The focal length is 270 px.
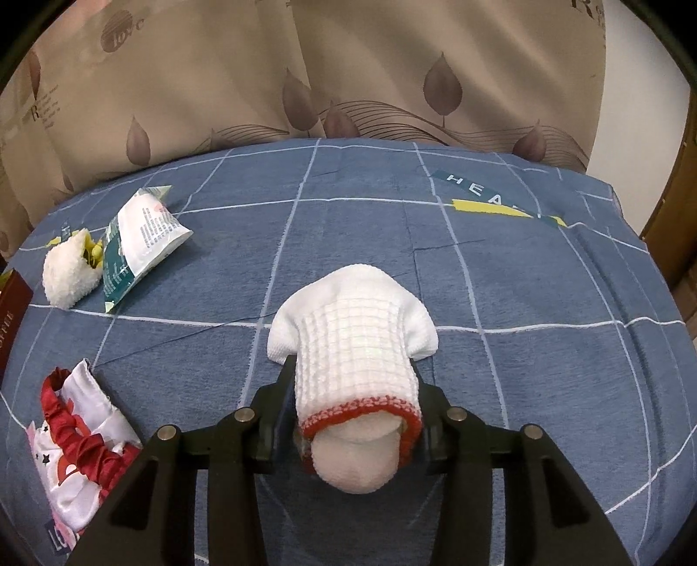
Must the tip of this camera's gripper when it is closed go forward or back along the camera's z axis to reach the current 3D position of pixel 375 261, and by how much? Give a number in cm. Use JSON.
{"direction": "forward", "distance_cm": 3.8}

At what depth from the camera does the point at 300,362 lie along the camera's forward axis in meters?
0.09

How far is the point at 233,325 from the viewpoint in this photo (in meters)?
0.14

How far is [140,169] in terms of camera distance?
313mm

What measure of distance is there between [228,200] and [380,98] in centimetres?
23.2

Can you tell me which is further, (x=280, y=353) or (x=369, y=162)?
(x=369, y=162)

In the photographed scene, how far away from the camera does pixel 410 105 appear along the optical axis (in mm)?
281

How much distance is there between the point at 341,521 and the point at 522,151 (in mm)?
456

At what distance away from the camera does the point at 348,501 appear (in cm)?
8.5

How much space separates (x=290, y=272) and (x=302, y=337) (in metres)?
0.07

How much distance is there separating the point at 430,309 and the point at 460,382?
0.04m

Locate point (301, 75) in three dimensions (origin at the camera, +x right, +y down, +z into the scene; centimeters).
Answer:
(-5.2, -25.4, 22.8)

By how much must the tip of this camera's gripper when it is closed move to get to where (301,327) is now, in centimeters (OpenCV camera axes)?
(-1.9, -2.4, -2.4)

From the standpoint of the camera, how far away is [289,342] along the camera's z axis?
11.3 centimetres

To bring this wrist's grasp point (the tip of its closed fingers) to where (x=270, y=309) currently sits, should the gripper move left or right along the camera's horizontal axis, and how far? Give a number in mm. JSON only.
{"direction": "left", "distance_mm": 44}

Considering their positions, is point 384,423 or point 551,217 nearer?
point 384,423

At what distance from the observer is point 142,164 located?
30.2 cm

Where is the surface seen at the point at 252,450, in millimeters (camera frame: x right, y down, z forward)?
(-27, 45, 65)

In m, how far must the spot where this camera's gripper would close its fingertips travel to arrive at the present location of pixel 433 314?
0.06

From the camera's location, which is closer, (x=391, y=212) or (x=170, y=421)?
(x=170, y=421)

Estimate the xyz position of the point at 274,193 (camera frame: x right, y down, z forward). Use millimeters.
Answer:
(-66, -93, 227)

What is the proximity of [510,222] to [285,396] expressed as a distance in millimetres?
224

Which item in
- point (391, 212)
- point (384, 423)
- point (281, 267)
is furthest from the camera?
point (391, 212)

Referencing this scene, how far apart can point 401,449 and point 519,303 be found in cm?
12.5

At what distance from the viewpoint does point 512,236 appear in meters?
0.19

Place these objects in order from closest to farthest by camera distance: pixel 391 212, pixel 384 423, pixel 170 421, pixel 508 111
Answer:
pixel 384 423 → pixel 170 421 → pixel 391 212 → pixel 508 111

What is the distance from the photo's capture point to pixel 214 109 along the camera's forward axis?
0.27m
